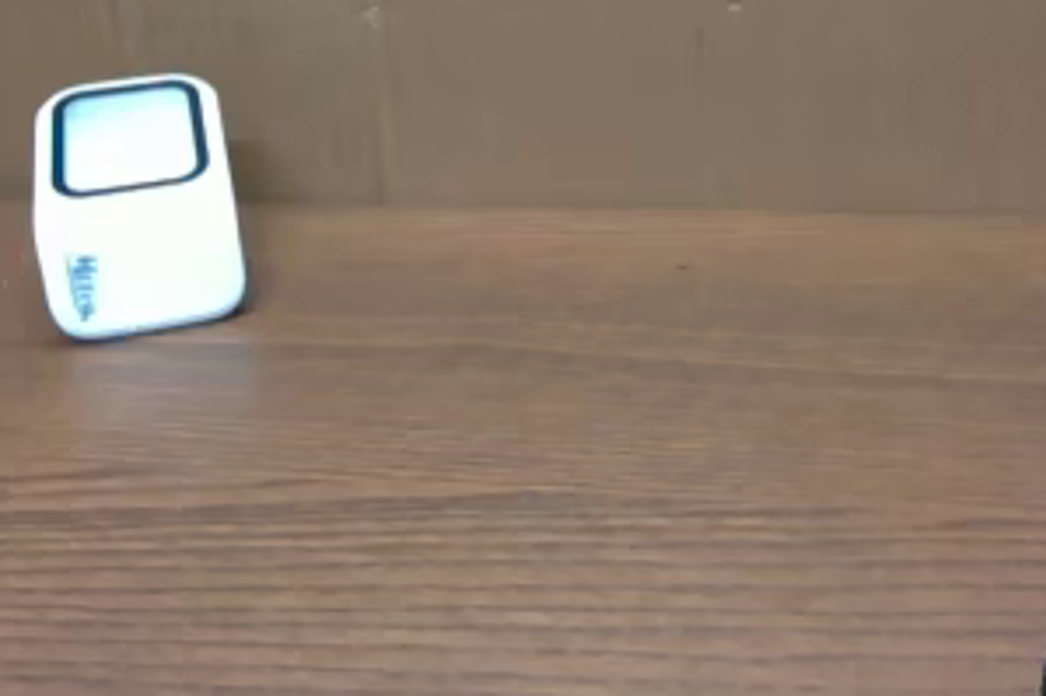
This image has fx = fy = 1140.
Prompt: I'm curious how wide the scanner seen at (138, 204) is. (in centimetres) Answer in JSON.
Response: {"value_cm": 8.8}

